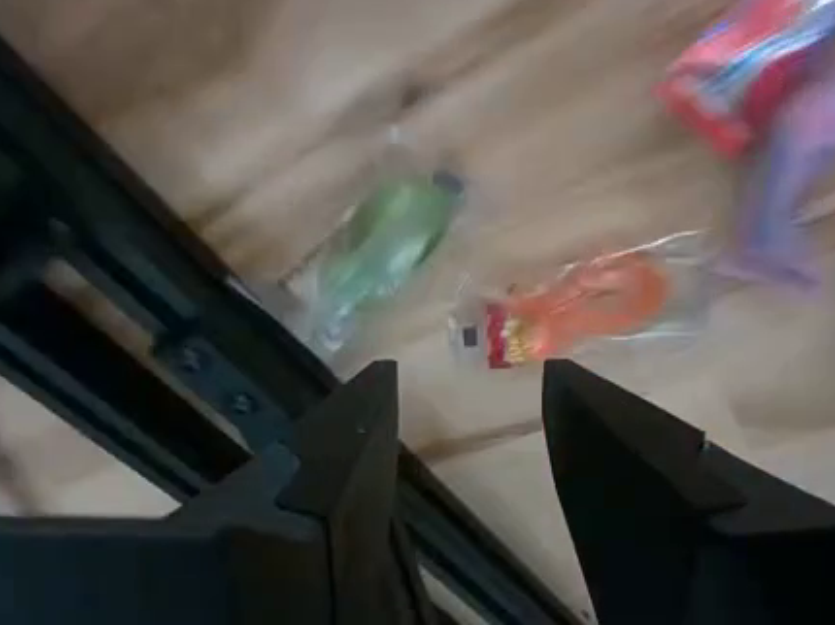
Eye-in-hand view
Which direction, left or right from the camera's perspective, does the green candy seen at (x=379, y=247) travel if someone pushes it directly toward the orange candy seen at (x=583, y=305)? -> right
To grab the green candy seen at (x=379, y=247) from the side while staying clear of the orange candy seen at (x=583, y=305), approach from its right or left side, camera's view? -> left
